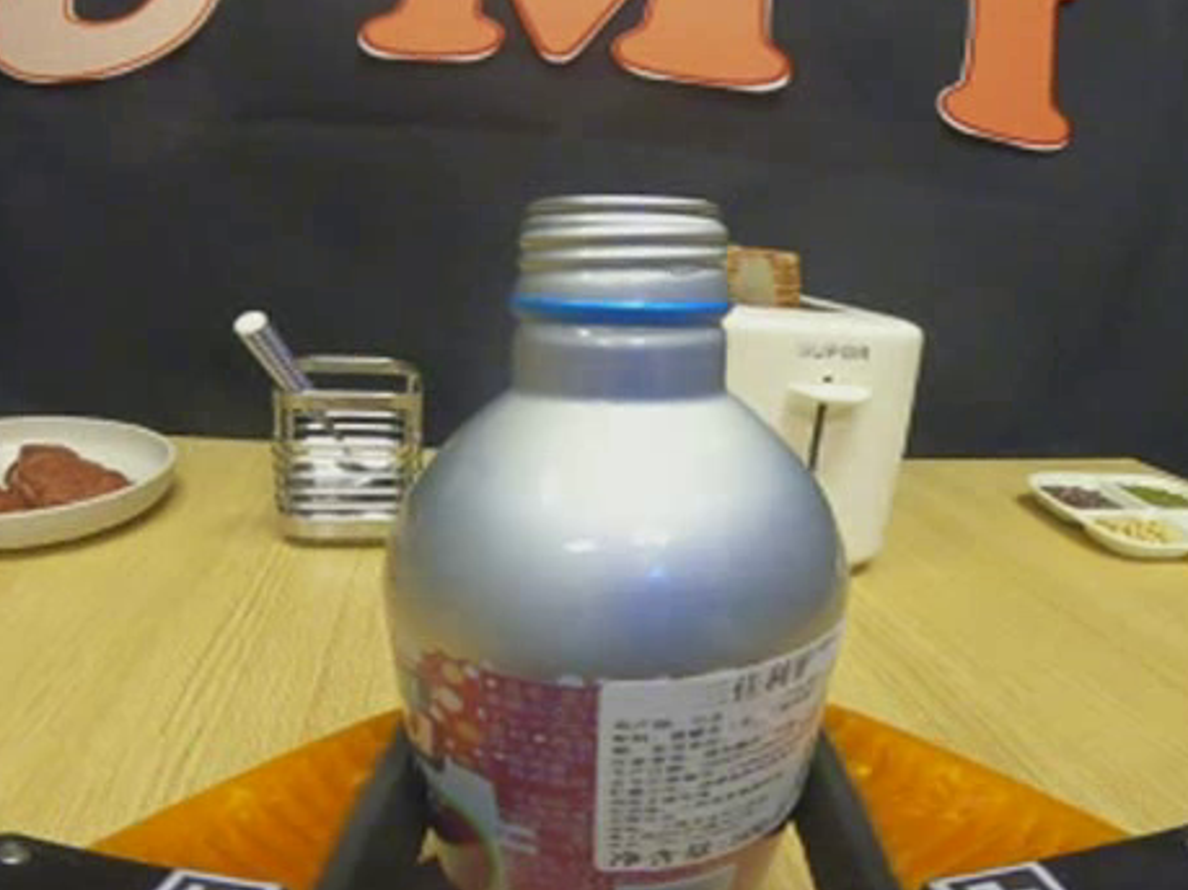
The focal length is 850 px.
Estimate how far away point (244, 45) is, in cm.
63.3
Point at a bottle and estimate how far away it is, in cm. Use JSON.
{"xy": [614, 549], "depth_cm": 9.7}
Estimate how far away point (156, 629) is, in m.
0.320
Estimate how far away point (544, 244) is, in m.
0.106
